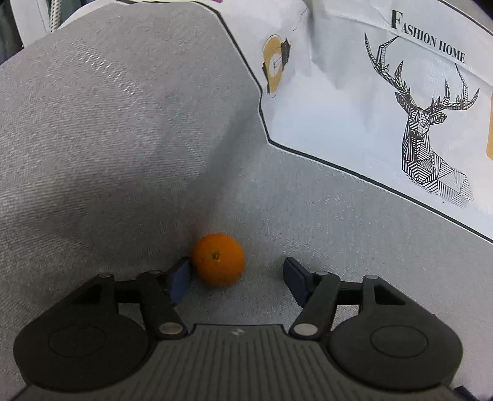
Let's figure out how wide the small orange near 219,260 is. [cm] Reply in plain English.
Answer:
The small orange near 219,260 is roughly 3.6 cm across.
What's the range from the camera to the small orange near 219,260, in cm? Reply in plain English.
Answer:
The small orange near 219,260 sits 14.5 cm from the camera.
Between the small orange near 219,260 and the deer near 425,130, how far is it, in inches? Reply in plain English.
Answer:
The distance separating the deer near 425,130 and the small orange near 219,260 is roughly 11.4 in.
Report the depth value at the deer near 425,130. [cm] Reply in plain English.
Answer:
The camera is separated from the deer near 425,130 by 20.8 cm.
